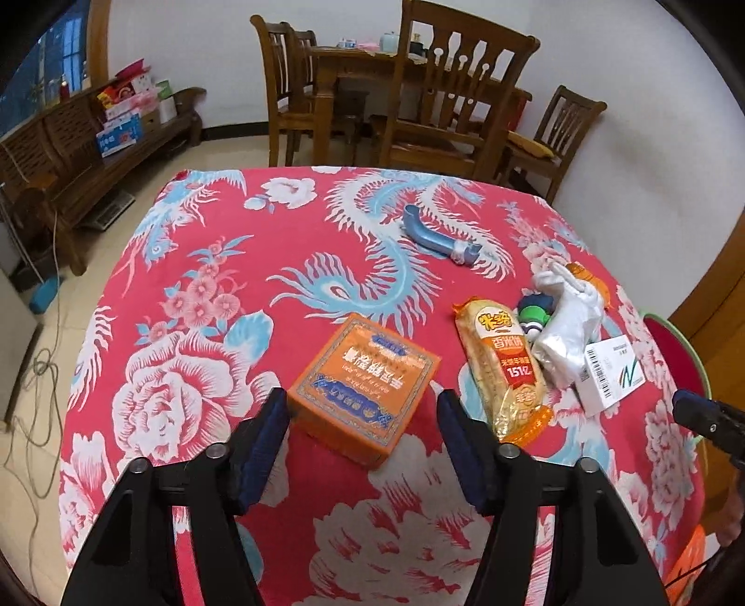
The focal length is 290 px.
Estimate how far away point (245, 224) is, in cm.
23.0
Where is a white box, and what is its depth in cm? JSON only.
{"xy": [601, 382], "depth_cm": 14.5}
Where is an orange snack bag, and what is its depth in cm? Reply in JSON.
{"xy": [505, 371], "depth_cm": 14.4}
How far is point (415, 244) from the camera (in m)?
0.24
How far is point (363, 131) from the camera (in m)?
1.11
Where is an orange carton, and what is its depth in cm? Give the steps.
Location: (355, 398)
Edges: (312, 360), (410, 417)
Span in pixels = sqrt((410 - 312)^2 + (417 - 360)^2) = 113 px
Real span: about 4.3 cm
Distance = focal length * real span / span in pixels = 290 * 4.3 / 113 = 11.0 cm
